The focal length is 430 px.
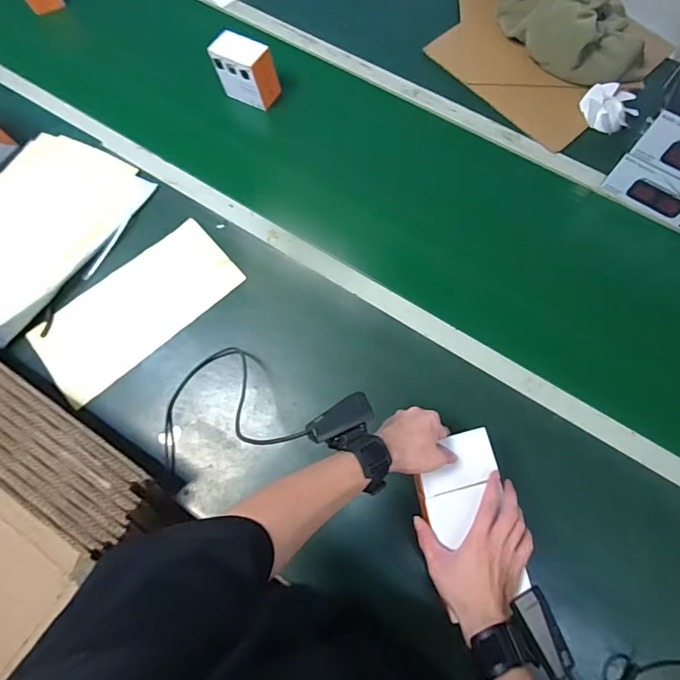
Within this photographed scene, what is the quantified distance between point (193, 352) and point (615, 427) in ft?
2.199

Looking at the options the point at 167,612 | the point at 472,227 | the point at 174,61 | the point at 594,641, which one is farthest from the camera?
the point at 174,61

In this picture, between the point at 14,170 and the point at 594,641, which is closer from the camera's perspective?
the point at 594,641

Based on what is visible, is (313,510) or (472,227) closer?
(313,510)

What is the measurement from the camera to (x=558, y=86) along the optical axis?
2.495 ft

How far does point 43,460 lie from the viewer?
63.3 cm

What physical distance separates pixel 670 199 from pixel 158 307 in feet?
3.361

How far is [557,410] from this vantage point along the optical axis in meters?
0.658

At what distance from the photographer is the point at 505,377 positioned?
2.193 ft

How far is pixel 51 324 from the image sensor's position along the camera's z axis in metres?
0.778

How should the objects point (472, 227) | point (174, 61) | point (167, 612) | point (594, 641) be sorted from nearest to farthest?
point (167, 612) → point (594, 641) → point (472, 227) → point (174, 61)

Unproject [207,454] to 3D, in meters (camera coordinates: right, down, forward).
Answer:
(-0.184, 0.159, 0.692)

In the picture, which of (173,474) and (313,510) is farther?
(173,474)

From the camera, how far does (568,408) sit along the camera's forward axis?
652 millimetres

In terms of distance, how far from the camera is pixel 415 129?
751 millimetres

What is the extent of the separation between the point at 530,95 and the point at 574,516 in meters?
0.784

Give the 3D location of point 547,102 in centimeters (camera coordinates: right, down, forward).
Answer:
(43.7, -49.6, 77.3)

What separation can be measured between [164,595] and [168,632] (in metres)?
0.026

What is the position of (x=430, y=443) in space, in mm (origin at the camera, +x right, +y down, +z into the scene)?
(110, 115, 505)

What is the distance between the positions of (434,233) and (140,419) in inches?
23.01

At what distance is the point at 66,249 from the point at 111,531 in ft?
1.548

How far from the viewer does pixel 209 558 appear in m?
0.342

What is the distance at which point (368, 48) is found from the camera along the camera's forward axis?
87.5 centimetres
